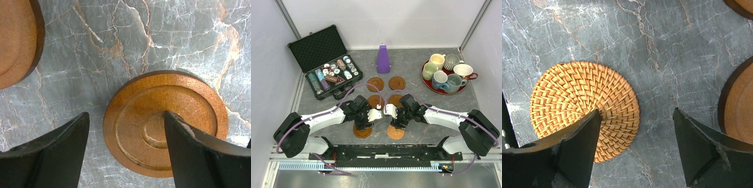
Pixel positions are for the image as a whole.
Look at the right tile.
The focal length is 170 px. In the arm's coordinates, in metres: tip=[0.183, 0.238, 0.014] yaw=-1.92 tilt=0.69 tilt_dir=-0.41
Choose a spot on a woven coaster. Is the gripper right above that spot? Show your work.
Woven coaster: pixel (574, 89)
Going straight down, the gripper lands at: (637, 110)
Error right in the picture ≈ -0.054 m
Error up in the picture ≈ 0.020 m
Picture right, in the arm's axes = (cos(yaw), sin(yaw)) = (cos(-1.92), sin(-1.92)) = (-0.342, -0.940)
Picture up, in the arm's axes = (-sin(yaw), cos(yaw)) = (0.940, -0.342)
Move = error right × picture right + error up × picture up = -0.054 × (-0.342, -0.940) + 0.020 × (0.940, -0.342) = (0.037, 0.044) m
New position = tip + move = (0.183, 0.238) + (0.037, 0.044) = (0.220, 0.282) m
Distance to move = √(0.037² + 0.044²) = 0.057 m
Lined up (within 0.02 m)? 0.057 ≥ 0.02, so no
